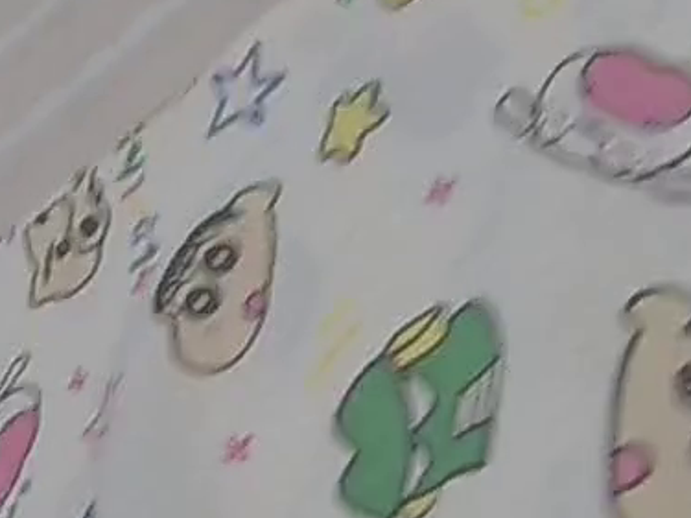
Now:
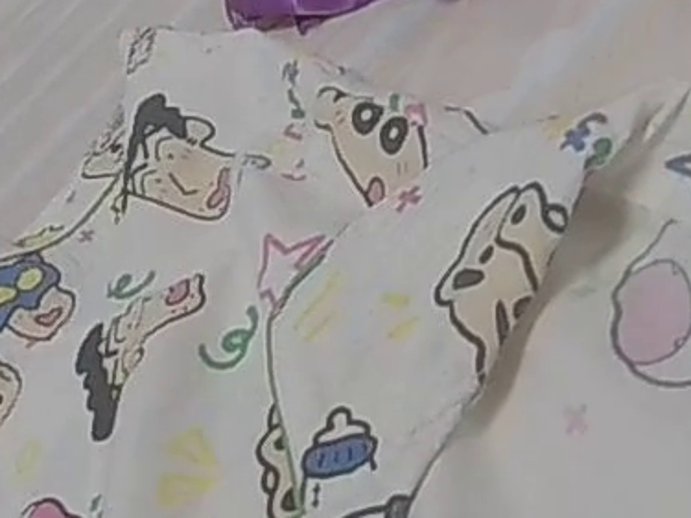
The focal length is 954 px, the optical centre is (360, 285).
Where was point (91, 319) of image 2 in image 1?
out of view
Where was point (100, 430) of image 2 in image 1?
out of view
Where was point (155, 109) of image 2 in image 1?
out of view
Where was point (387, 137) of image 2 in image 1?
out of view
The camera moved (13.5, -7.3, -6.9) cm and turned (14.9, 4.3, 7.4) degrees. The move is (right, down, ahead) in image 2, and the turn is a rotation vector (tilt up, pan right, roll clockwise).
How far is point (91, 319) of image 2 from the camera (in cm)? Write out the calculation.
Same point in image 1: out of view, so can't triangulate
Depth ≈ 32.3 cm
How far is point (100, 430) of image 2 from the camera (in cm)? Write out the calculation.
Same point in image 1: out of view, so can't triangulate
Depth ≈ 29.5 cm
